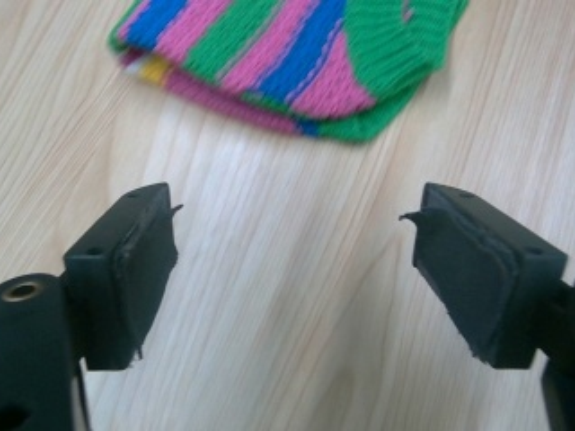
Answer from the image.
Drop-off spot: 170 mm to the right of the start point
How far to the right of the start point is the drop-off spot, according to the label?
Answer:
The drop-off spot is 170 mm to the right of the start point.
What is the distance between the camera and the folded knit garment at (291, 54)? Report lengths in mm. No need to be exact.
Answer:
164 millimetres
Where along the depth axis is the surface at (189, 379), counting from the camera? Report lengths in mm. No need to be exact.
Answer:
138 millimetres
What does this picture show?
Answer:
A colorful striped knit item lies on a pale wood-grain surface, with two dark gripper fingers in the foreground.
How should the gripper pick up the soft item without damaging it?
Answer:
Pinch a fold gently, without snagging the yarn
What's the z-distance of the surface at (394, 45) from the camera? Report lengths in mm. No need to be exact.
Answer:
159 millimetres
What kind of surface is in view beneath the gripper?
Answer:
Light wood-grain surface
